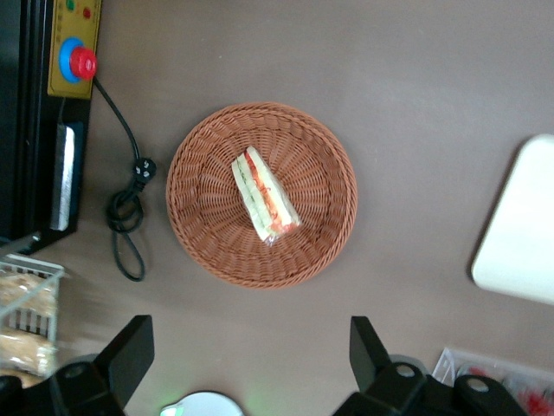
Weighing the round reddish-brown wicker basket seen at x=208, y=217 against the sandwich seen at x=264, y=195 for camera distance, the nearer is the sandwich.
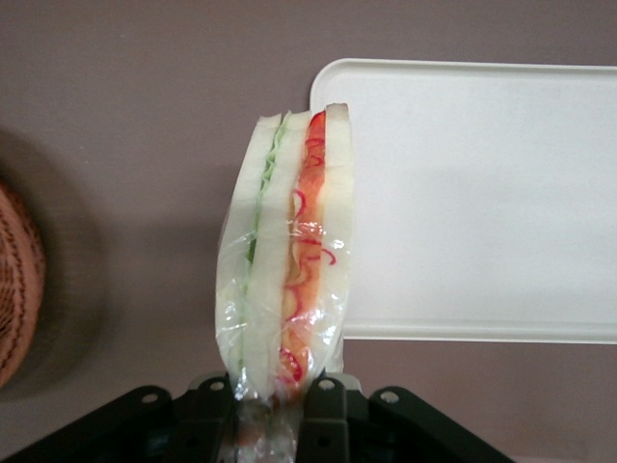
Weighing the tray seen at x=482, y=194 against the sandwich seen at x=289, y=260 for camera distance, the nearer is the sandwich.
